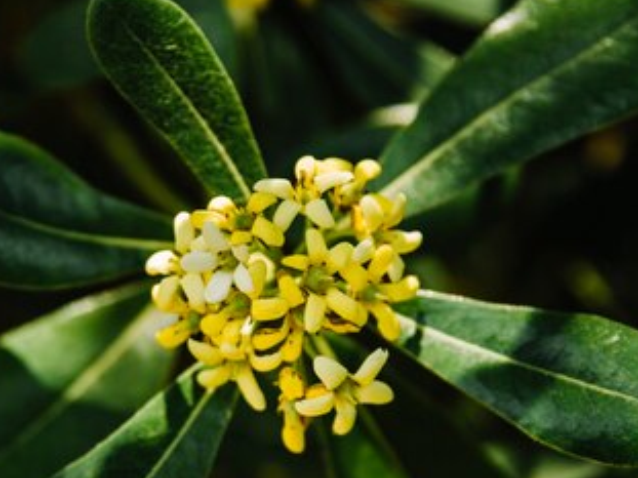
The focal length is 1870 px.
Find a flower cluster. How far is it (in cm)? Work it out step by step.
Pixel: (290, 290)
Edges: (218, 386), (370, 161)
Size in the image = sqrt((370 - 218)^2 + (386 - 161)^2) = 272 px
Actual size: about 4.2 cm
Depth = focal length * actual size / size in the image = 1870 * 4.2 / 272 = 28.9 cm
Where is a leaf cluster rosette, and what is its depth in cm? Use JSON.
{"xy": [146, 446], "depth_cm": 30.1}
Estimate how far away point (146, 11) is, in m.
0.288
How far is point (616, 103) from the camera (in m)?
0.313
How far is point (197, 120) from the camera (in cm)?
29.9
